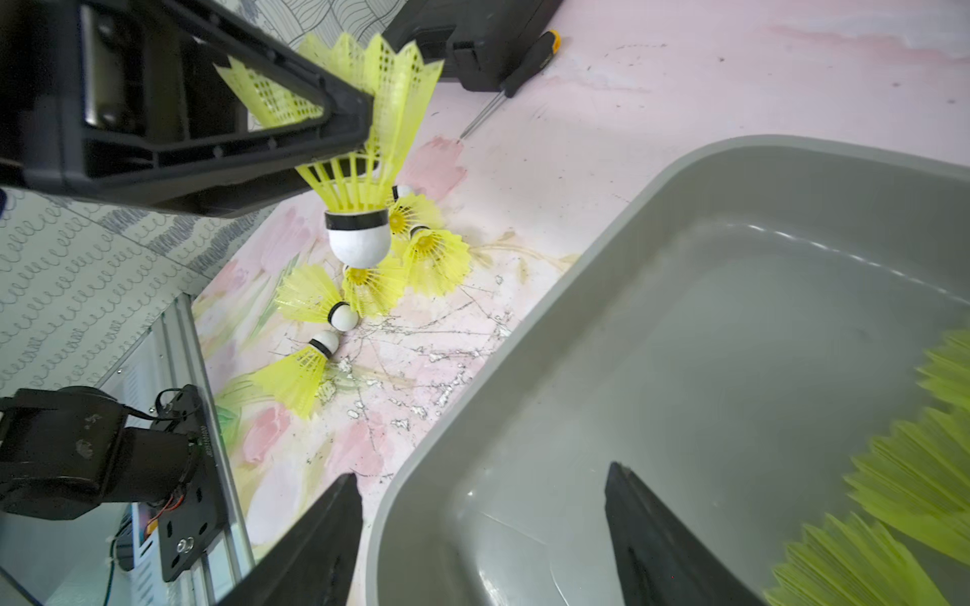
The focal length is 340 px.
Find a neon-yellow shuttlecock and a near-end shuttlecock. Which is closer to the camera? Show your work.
Neon-yellow shuttlecock: at (846, 566), depth ≈ 15.6 cm
Near-end shuttlecock: at (436, 253), depth ≈ 35.1 cm
Comparison: 15.6 < 35.1
Answer: neon-yellow shuttlecock
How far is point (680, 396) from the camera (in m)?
0.216
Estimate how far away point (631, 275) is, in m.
0.247
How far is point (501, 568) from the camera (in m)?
0.217
